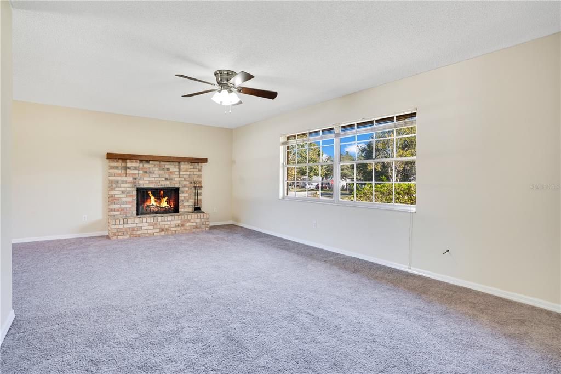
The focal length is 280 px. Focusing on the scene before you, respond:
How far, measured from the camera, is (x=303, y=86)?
4246 mm

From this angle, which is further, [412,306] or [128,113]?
[128,113]

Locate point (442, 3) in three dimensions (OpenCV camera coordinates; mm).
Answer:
(1284, -1454, 2252)

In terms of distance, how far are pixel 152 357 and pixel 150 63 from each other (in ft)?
10.1

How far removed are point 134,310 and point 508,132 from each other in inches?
162

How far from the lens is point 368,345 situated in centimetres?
209

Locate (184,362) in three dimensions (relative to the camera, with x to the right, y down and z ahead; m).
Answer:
(-0.63, 1.15, 1.86)

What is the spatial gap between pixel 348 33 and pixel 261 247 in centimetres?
357

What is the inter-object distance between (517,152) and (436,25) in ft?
5.07

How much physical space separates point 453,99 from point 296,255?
302cm

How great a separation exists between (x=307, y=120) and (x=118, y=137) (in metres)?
4.09

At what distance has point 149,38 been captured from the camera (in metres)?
2.79

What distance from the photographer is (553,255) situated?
8.84 feet

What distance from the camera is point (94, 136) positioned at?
5887 mm

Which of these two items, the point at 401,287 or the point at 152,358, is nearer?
the point at 152,358

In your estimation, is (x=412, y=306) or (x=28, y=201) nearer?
(x=412, y=306)

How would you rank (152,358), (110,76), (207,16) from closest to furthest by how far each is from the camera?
1. (152,358)
2. (207,16)
3. (110,76)

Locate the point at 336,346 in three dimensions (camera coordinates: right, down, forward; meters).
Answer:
(0.41, 1.16, 2.07)

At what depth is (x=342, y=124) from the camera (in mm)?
4770

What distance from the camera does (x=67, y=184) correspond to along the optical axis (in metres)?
5.61

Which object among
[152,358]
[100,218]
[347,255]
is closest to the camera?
[152,358]

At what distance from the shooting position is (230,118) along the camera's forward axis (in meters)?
6.41

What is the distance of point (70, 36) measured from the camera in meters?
2.78
